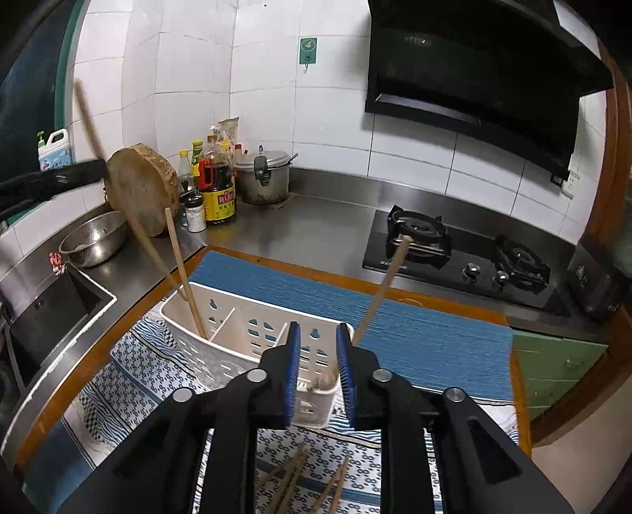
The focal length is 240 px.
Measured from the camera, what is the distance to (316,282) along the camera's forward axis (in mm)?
480

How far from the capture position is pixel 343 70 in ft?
2.302

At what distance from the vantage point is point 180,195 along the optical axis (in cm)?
64.2

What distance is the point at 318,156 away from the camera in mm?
936

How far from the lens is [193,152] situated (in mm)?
723

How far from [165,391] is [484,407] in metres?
0.473

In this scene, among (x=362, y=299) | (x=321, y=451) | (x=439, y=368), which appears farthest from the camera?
(x=362, y=299)

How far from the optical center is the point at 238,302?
0.814 feet

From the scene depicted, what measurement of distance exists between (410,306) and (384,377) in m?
0.379

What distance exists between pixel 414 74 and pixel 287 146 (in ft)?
1.982

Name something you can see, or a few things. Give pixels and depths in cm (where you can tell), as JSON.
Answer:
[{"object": "gas hob", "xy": [465, 257]}, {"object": "round wooden block", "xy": [140, 187], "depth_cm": 56.4}, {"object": "blue mat", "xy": [395, 328], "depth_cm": 39.1}, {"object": "pot", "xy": [262, 175], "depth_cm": 70.0}, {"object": "patterned mat", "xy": [130, 380], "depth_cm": 26.9}, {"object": "sink", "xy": [47, 316]}]

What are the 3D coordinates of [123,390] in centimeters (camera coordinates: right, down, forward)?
(-29.4, 18.6, 25.2)

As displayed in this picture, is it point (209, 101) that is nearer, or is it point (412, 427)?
point (412, 427)

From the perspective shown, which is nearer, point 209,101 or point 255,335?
point 255,335

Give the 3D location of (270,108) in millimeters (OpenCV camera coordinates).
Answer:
(-192, -689, 867)

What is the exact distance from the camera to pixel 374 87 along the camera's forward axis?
66.5cm

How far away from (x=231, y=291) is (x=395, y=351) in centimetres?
31.8

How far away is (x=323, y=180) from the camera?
0.964 metres
